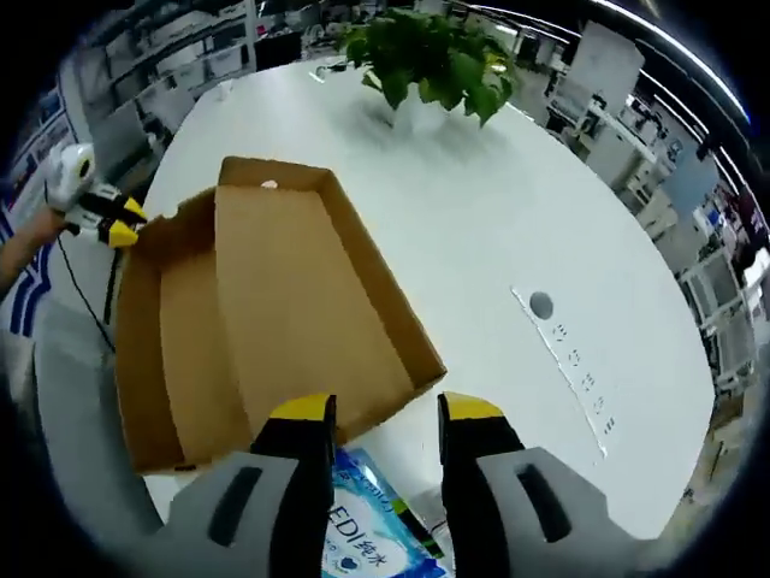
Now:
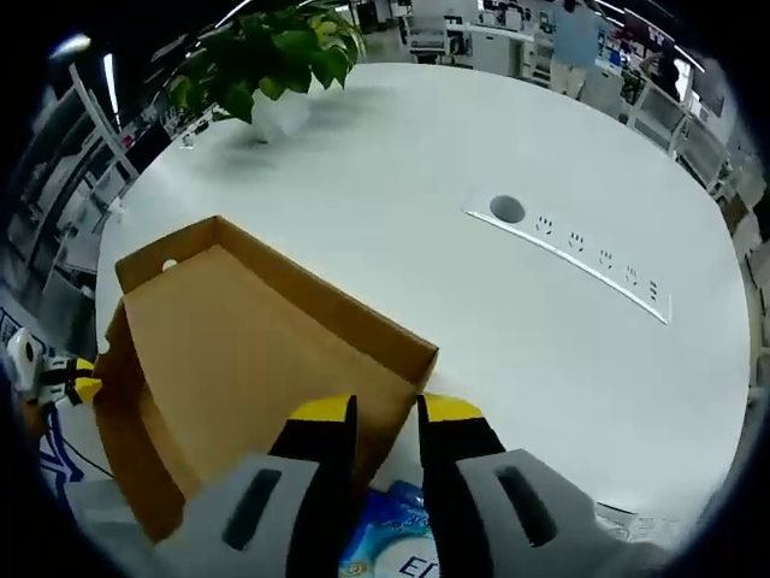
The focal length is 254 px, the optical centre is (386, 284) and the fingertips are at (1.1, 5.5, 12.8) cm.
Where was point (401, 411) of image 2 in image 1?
[399, 402]
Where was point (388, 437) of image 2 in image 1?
[381, 416]
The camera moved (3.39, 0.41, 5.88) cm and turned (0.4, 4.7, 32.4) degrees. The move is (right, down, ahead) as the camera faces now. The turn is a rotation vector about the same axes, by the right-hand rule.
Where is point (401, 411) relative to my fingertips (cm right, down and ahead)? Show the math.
In image 1: (399, 402)
Lens distortion: too large to triangulate
Estimated depth ≈ 15.2 cm
Right of the camera ≈ 1.0 cm
Down from the camera ≈ 8.3 cm
From the fingertips = (right, down, depth) - fingertips = (1.0, 8.3, 15.2) - (1.1, 5.5, 12.8) = (-0.1, 2.8, 2.4) cm
Between the fingers? no
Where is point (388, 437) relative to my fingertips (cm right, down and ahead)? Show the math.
In image 1: (381, 416)
Lens distortion: too large to triangulate
Estimated depth ≈ 13.7 cm
Right of the camera ≈ 0.1 cm
Down from the camera ≈ 9.5 cm
From the fingertips = (right, down, depth) - fingertips = (0.1, 9.5, 13.7) - (1.1, 5.5, 12.8) = (-1.0, 4.0, 0.9) cm
Between the fingers? no
